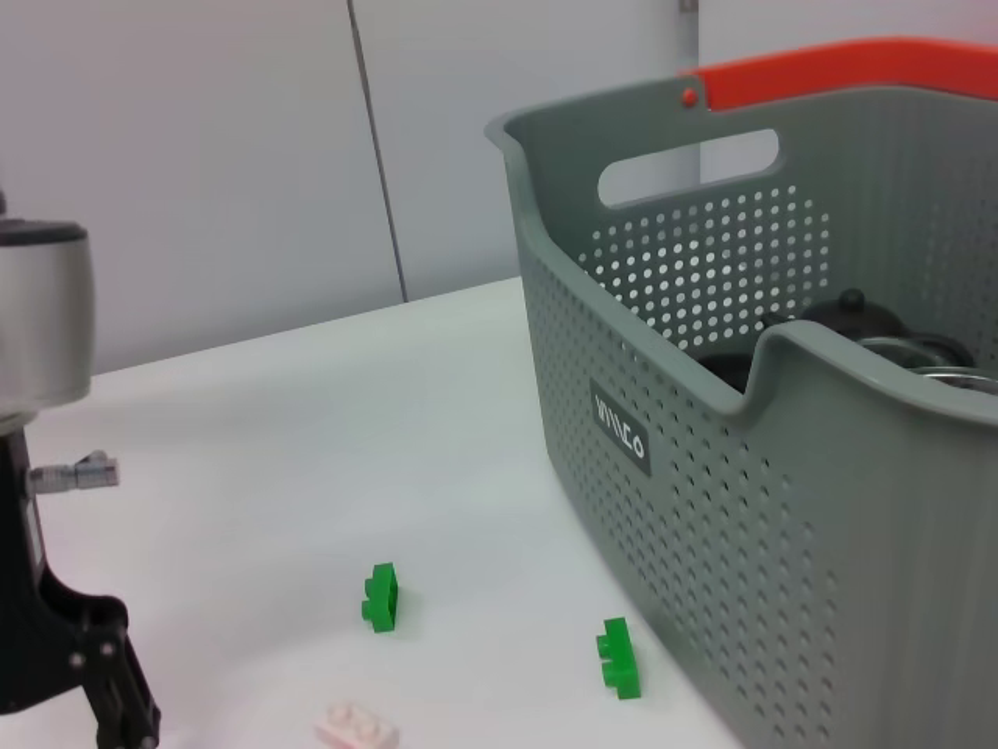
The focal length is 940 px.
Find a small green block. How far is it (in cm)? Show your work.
Position in the image: (379, 607)
Edges: (379, 565), (379, 632)
Apparent size = 632 - 565 = 67 px
Physical size ≈ 3.2 cm
Depth = focal length * physical size / apparent size = 940 * 3.2 / 67 = 44.9 cm
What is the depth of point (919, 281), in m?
0.555
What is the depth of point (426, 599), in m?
0.452
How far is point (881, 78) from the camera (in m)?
0.523
